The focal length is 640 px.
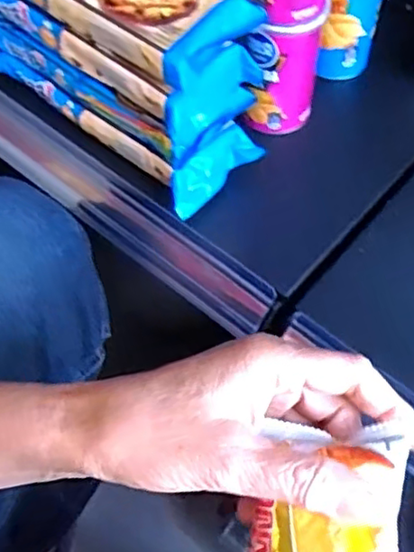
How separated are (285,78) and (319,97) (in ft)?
0.693

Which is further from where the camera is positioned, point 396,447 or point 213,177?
point 213,177

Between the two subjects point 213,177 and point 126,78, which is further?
point 213,177

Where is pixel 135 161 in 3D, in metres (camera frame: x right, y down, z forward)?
(-0.056, -0.092, 0.515)

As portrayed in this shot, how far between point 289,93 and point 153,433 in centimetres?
34.3

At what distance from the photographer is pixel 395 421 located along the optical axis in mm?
289

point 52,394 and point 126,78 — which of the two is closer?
point 52,394

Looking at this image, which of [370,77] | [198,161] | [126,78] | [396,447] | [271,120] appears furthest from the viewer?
[370,77]

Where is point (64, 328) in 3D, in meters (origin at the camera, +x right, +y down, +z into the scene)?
(-0.095, 0.035, 0.442)

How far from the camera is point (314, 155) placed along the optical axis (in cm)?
72.5

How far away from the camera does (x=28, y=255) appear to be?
42.8 cm

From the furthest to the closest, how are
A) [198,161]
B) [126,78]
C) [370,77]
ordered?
1. [370,77]
2. [198,161]
3. [126,78]

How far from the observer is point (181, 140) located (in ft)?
1.430

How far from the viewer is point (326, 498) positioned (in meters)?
0.258

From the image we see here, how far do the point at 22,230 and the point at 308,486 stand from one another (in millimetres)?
262

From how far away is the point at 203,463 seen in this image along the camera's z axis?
0.261 metres

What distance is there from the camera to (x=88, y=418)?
0.905ft

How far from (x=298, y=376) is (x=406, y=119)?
47.6cm

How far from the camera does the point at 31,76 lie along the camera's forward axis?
1.764 feet

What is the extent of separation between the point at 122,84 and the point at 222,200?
0.323m

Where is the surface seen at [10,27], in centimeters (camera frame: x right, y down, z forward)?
(-15.1, -19.3, 50.7)

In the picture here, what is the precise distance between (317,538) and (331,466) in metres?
0.030

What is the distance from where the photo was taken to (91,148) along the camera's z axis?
1.780 feet
